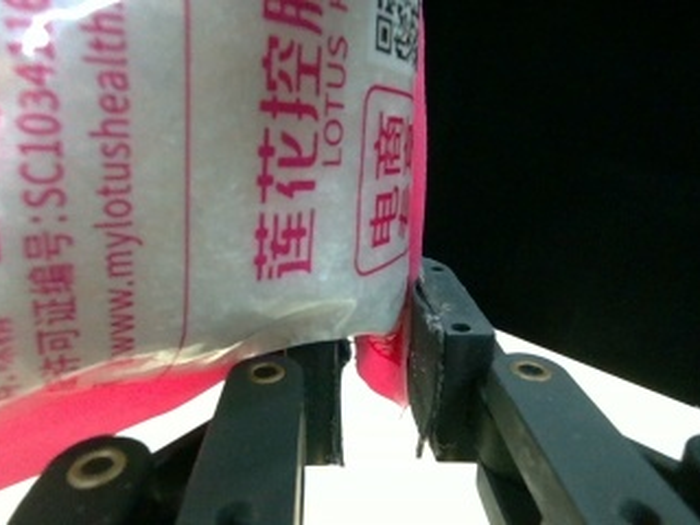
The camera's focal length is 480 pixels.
1. Taking 40 mm as the threshold, is point 246,331 beyond it from the camera? (Y/N)
Y
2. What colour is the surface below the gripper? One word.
White
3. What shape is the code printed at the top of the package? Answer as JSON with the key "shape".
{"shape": "square"}
4. how far away is point 486,392 from the camera in this shot
(in millimeters) A rough figure will do.
About 73 mm
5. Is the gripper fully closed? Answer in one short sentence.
No, its jaws are partly open.
6. Figure out the depth difference between point 436,289 and the closer bag near 119,187
(in millimeters) A rough figure will do.
About 34 mm
